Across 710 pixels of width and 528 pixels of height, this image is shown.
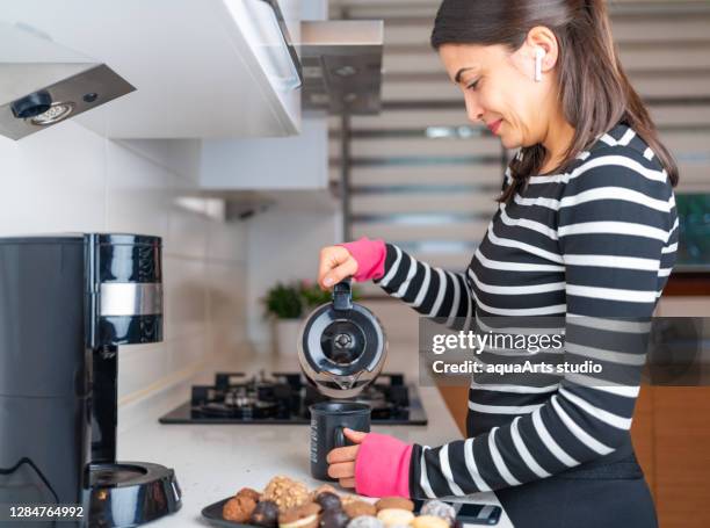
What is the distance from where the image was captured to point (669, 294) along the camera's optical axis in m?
3.01

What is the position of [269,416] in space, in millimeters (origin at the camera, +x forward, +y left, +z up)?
(1577, 170, -304)

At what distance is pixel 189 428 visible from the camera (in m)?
1.46

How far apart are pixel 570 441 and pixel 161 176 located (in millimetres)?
1255

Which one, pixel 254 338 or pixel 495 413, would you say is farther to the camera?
pixel 254 338

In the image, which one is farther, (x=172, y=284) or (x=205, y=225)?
(x=205, y=225)

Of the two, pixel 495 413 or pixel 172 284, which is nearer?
pixel 495 413

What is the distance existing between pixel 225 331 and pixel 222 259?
0.27 metres

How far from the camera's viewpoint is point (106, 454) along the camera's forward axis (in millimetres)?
956

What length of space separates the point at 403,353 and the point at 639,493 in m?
1.71

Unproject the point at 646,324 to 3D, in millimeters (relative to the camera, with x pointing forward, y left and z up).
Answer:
(915, -338, -70)

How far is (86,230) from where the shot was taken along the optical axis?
1416 millimetres

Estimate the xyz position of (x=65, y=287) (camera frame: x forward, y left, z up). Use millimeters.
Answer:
(802, 294, -24)

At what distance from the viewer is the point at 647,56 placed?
3240 mm

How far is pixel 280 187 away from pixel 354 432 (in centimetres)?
115

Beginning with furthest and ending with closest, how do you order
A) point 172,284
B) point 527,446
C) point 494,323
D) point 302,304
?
point 302,304
point 172,284
point 494,323
point 527,446

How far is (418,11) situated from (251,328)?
1481 mm

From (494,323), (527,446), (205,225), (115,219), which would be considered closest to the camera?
(527,446)

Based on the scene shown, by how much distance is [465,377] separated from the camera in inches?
70.5

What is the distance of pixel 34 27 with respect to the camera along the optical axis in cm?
88

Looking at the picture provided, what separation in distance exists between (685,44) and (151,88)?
2763mm

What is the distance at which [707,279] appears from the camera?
122 inches

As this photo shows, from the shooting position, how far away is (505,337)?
3.56 ft
